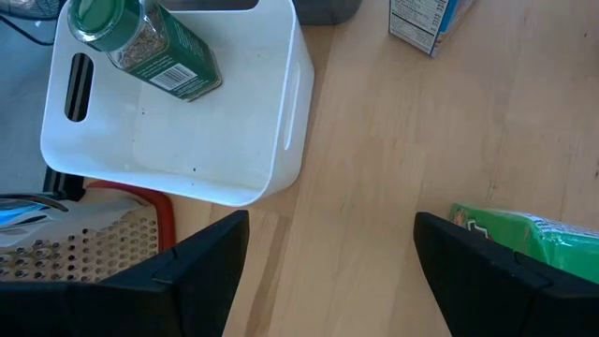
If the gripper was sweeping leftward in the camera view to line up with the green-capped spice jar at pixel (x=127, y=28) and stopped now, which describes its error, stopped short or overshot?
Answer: stopped short
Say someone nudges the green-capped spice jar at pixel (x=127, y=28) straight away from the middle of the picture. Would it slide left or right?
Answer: left
